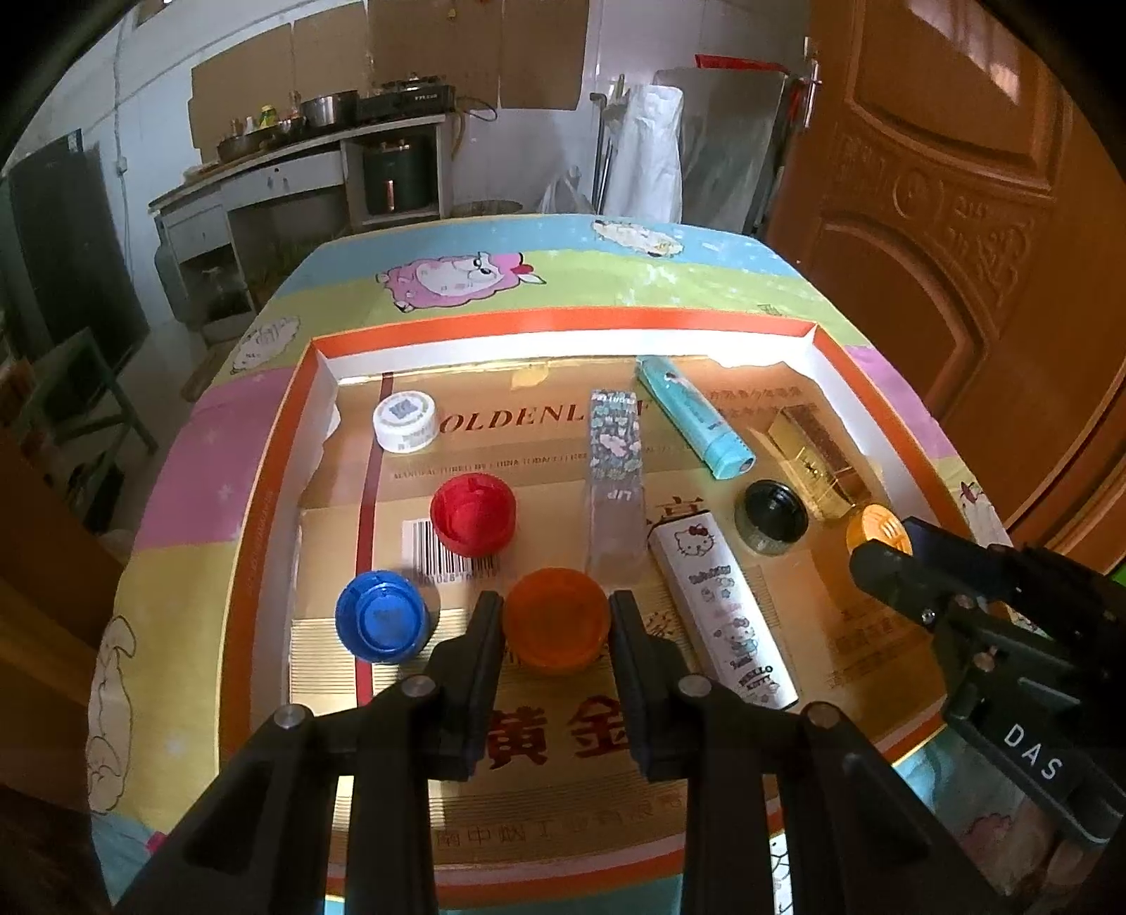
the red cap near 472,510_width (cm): 3.1
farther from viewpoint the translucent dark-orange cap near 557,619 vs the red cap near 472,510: red cap
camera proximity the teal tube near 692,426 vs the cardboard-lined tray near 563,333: teal tube
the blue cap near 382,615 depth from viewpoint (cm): 13.1
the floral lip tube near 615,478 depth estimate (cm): 15.0
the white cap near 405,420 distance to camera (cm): 17.6
